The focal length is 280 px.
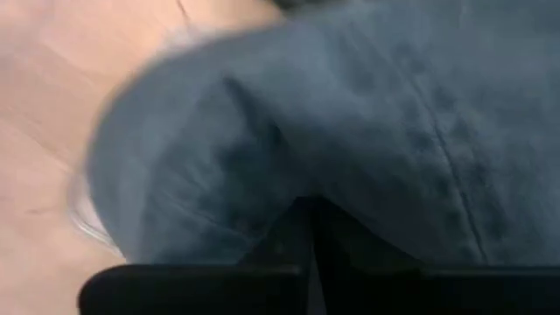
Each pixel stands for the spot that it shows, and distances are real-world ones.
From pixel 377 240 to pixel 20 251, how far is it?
0.650 ft

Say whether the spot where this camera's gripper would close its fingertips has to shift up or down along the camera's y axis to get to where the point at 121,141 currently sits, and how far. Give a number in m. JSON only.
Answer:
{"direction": "up", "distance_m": 0.028}

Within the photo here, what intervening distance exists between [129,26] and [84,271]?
0.150m

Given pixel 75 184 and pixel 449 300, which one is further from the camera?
pixel 75 184

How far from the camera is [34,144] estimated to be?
16.4 centimetres

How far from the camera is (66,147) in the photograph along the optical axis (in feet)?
0.545

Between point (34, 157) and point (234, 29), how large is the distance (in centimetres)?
14.2

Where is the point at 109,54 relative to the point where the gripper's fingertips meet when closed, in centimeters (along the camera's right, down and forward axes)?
(-11.6, -8.2, 6.3)

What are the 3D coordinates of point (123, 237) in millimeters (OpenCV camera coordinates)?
(-82, 42, 147)

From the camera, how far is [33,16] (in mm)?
168

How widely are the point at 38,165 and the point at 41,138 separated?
16 mm

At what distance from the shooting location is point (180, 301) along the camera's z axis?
1.37 inches

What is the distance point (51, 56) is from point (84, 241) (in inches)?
4.42

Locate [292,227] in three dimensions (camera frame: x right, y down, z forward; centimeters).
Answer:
(0.3, 1.9, 7.7)

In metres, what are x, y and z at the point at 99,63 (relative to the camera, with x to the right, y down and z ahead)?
(-0.111, -0.058, 0.171)

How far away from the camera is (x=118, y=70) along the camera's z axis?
172mm

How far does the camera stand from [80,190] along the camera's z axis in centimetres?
16.6

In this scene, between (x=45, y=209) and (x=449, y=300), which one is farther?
(x=45, y=209)

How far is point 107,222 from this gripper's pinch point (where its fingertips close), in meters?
0.118

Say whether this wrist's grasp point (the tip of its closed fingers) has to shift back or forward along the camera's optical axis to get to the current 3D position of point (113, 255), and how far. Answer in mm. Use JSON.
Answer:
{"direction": "forward", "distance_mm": 56}

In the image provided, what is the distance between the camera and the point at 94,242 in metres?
0.165

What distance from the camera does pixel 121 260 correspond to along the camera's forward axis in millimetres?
166

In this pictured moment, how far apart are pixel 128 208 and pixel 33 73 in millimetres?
104

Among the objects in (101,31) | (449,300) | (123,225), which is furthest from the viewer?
(101,31)

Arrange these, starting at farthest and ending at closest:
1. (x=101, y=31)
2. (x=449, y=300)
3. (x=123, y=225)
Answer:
(x=101, y=31) → (x=123, y=225) → (x=449, y=300)

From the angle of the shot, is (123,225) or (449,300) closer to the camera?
(449,300)

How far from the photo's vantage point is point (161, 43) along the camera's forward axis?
17.5 cm
